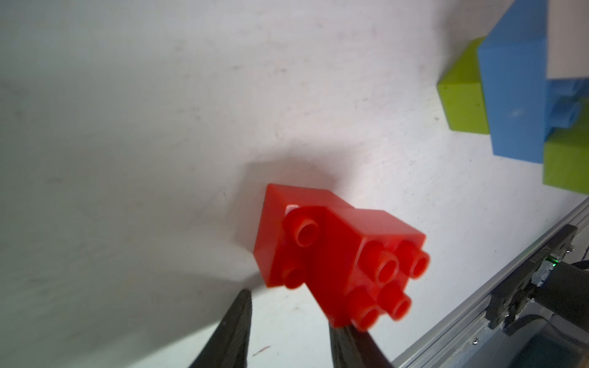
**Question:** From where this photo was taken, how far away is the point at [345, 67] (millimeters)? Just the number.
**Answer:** 78

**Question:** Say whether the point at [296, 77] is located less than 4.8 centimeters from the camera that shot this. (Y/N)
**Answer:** N

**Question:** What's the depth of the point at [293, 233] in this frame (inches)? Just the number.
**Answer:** 2.5

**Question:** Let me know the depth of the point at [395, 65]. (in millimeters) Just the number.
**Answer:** 87

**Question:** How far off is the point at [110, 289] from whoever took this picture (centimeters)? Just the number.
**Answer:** 7.0

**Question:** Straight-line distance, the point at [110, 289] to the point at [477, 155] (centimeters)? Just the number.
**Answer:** 20.3

